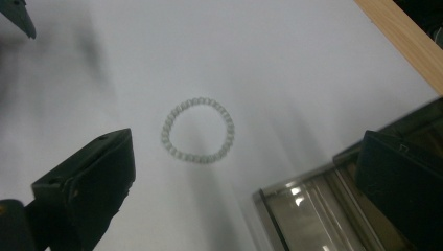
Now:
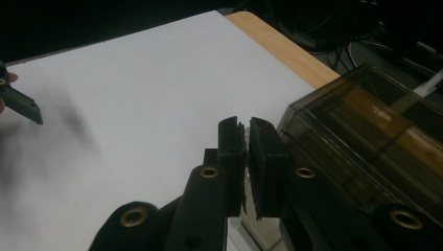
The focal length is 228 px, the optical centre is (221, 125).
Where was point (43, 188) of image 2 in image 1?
[35, 128]
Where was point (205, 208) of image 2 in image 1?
on the gripper
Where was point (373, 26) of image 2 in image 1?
out of view
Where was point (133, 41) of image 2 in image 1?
out of view
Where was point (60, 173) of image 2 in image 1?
[59, 112]
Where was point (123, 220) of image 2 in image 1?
on the gripper
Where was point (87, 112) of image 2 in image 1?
[108, 41]
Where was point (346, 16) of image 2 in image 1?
out of view
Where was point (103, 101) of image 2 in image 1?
[131, 31]
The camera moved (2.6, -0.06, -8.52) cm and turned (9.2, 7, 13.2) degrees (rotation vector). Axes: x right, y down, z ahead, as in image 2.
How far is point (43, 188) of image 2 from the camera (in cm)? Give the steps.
Same point in image 1: (35, 128)
Lens distortion: small
Without the rotation = (35, 128) rotated by (-9.2, -7, -13.2) degrees = (-13, 220)
Shift in x = -13 - 43 = -56 px
Pixels from centre = -13 - 221 = -234 px
Depth = (focal length × move right - pixels from centre × move ahead) / shift = (228 × 2.6 - (-234) × (-8.52)) / (-56) = (592.8 - 1993.68) / (-56) = -1400.88 / (-56) = 25.0 cm
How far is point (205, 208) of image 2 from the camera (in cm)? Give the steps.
Same point in image 1: it moves with the camera, so can't triangulate
Depth ≈ 5.7 cm
